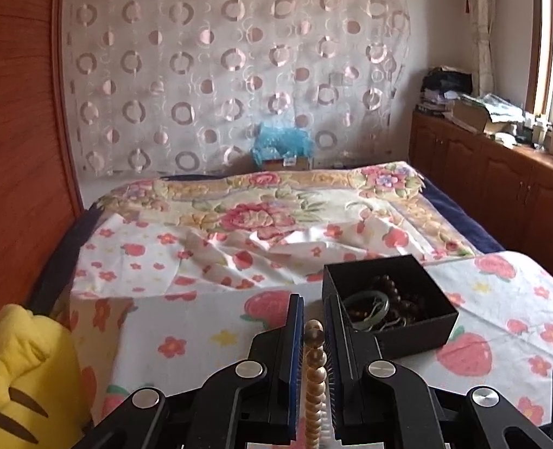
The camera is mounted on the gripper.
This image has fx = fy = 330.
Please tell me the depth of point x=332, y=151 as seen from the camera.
2245 millimeters
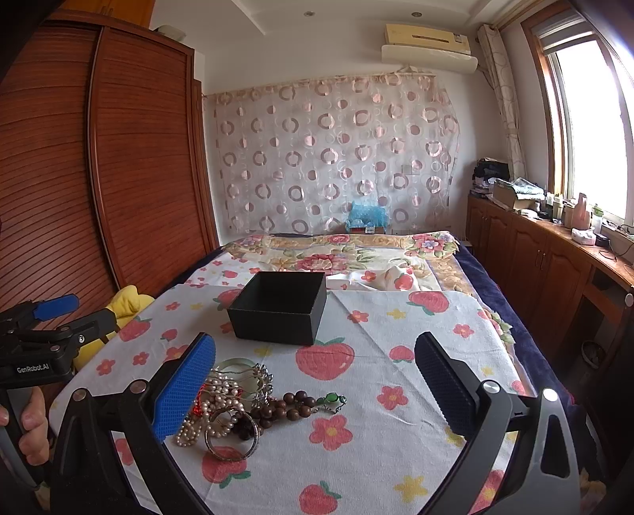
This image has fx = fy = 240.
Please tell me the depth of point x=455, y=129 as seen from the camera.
1657 millimeters
